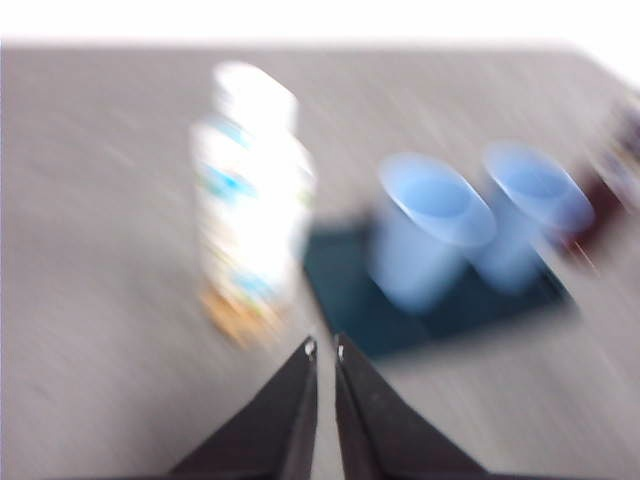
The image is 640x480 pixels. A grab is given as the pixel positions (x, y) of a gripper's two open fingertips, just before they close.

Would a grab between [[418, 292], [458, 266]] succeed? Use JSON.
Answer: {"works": false, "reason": "slips"}

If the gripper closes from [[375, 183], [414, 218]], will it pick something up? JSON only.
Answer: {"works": true}

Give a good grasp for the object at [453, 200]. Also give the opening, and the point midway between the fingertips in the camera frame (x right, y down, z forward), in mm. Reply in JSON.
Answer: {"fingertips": [[384, 197], [469, 254]], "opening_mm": 90, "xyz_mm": [84, -14, 394]}

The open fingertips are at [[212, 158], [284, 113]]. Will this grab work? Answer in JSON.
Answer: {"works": true}

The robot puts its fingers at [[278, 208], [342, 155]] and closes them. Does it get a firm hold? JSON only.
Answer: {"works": false, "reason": "misses"}

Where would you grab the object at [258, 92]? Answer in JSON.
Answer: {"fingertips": [[185, 120], [320, 160]]}

